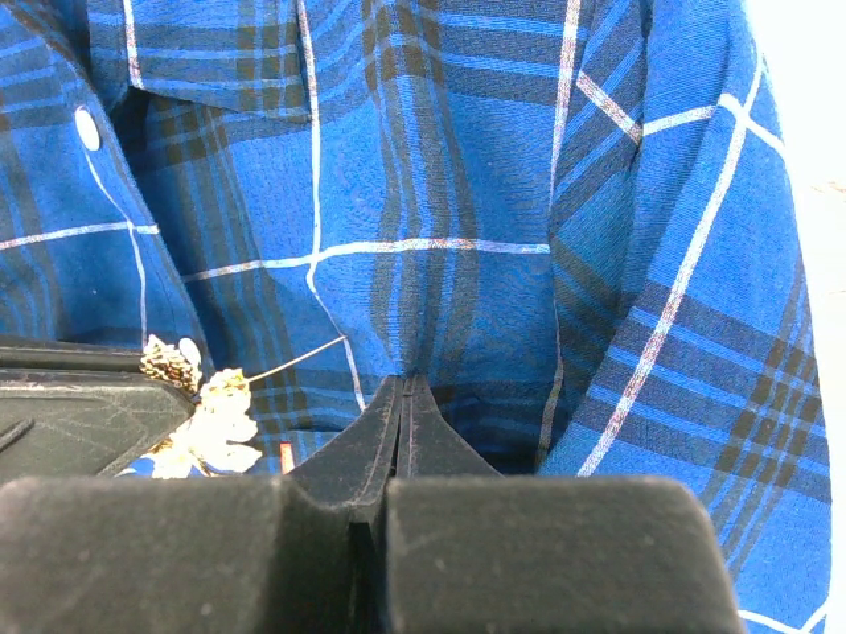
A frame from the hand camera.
How far do the fingertips need to slide left or right to match up with the cloth near x=524, y=197 (cm)?
Answer:
right: 3.6 centimetres
to reach the white button near x=86, y=128 do the jaws go right? (yes/no)
Answer:
no
How big is the sideways gap from the hand to the small orange-red label near x=286, y=455, and which way (cm)?
Answer:
left: 5.2 centimetres
